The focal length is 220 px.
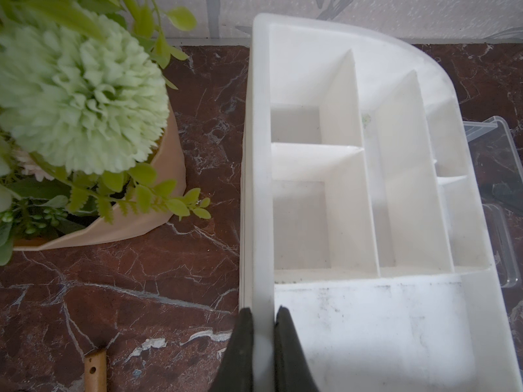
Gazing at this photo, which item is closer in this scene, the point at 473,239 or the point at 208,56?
the point at 473,239

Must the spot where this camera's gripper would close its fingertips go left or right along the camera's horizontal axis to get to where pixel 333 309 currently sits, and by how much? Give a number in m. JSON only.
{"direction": "right", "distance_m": 0.045}

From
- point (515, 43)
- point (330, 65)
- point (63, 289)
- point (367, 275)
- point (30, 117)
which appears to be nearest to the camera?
point (30, 117)

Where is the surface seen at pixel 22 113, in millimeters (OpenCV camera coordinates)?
(-84, -27, 79)

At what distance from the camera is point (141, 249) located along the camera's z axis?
1.093ft

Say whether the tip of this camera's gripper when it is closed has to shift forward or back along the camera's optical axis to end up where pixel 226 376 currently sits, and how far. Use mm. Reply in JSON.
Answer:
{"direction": "back", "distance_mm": 33}

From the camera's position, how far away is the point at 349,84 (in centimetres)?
13.8

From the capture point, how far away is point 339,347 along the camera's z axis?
0.14 meters

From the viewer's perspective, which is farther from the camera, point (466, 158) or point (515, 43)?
point (515, 43)

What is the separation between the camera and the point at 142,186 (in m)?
0.14

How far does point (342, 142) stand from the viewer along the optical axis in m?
0.14

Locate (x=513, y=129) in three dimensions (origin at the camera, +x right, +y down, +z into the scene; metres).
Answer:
(0.554, -0.139, 0.471)

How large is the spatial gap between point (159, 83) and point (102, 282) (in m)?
0.32

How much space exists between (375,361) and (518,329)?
45.2 cm

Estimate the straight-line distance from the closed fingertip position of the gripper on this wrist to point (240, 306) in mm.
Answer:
66

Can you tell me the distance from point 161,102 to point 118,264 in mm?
303

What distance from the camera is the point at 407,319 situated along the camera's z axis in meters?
0.15

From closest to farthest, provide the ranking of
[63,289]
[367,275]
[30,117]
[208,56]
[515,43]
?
[30,117], [367,275], [63,289], [208,56], [515,43]

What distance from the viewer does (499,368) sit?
0.14 metres

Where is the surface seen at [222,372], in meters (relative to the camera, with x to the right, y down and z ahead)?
(-0.011, 0.047, 0.064)

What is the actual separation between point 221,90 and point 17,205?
0.32 metres

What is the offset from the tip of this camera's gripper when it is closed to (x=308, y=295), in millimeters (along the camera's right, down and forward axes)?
(29, 11, 49)

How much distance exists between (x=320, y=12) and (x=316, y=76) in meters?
0.39

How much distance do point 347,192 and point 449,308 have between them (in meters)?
0.11

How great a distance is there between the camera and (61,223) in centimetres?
18.4

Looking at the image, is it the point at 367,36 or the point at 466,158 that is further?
the point at 466,158

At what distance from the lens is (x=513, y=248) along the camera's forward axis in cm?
40.5
